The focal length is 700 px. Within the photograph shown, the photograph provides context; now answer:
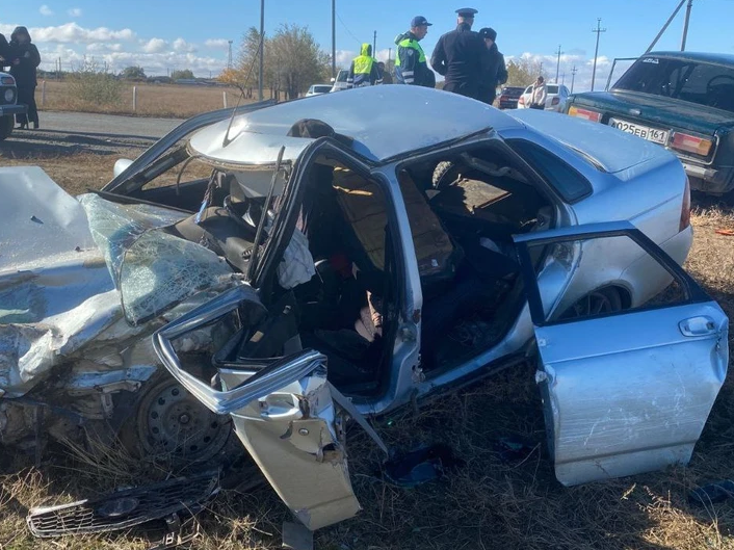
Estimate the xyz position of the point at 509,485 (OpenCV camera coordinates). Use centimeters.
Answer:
(59, 87, 298)

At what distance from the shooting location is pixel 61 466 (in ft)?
9.38

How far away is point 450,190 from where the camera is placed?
445 cm

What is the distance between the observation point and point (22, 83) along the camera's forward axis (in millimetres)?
11559

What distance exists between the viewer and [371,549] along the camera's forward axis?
2662 millimetres

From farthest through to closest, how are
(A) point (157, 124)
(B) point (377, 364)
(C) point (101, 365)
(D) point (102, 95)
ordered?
(D) point (102, 95), (A) point (157, 124), (B) point (377, 364), (C) point (101, 365)

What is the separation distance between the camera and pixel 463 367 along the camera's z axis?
10.9 feet

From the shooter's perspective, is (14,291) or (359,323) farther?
(359,323)

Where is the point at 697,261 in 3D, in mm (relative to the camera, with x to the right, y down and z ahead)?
(2724, -114, 6028)

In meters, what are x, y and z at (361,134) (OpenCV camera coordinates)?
(-0.03, -0.62, 3.11)

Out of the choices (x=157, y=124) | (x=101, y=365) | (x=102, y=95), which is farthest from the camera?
(x=102, y=95)

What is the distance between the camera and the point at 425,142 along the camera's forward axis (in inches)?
126

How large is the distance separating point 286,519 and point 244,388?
0.81 m

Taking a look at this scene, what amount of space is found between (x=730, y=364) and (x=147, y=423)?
3.29m

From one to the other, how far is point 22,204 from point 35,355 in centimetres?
105

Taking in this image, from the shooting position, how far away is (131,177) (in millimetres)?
3719

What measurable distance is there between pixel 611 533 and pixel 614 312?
0.88 m

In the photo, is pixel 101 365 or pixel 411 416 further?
pixel 411 416

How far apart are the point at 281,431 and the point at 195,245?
0.98 meters

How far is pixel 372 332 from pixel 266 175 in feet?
2.82

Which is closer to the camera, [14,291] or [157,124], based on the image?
[14,291]

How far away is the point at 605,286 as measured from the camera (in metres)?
3.58

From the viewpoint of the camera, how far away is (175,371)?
221 centimetres
